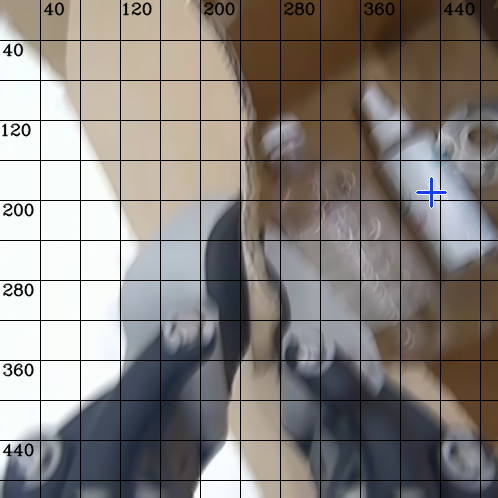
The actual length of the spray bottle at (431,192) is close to 144 mm.
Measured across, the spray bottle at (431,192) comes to 39 mm.
